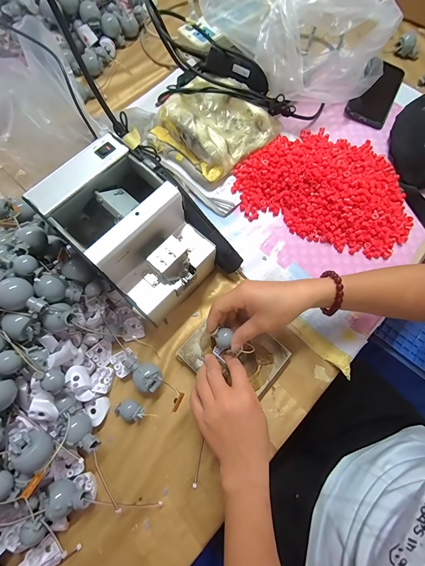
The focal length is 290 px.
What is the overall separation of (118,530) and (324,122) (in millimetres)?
731

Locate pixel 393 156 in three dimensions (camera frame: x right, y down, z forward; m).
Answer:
(0.332, -0.233, 0.523)

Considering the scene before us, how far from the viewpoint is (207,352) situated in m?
0.38

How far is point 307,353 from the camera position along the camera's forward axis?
409mm

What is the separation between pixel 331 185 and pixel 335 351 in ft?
0.87

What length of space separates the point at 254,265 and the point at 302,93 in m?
0.31

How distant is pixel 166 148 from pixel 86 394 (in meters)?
0.41

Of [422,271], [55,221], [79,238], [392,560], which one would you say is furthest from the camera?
[79,238]

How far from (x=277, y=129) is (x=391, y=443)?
0.55m

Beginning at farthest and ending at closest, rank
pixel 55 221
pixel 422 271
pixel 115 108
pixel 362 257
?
pixel 115 108 → pixel 362 257 → pixel 422 271 → pixel 55 221

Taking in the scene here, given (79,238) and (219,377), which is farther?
(79,238)

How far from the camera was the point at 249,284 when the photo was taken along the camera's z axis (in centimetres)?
33.4

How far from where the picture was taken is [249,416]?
0.30 m

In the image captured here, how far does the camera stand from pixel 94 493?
34.5 cm

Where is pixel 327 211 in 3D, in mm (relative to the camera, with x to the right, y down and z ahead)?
(186, -115, 460)

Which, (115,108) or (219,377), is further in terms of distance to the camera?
(115,108)

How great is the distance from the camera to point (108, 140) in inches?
13.36

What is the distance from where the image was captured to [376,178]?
49.2cm

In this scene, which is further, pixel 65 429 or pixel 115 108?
pixel 115 108

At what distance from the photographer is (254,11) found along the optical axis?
48.9 cm

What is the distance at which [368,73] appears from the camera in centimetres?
57.3

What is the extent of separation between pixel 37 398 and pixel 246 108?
54.0cm

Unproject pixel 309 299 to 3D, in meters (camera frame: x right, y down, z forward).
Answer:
(0.108, 0.018, 0.318)
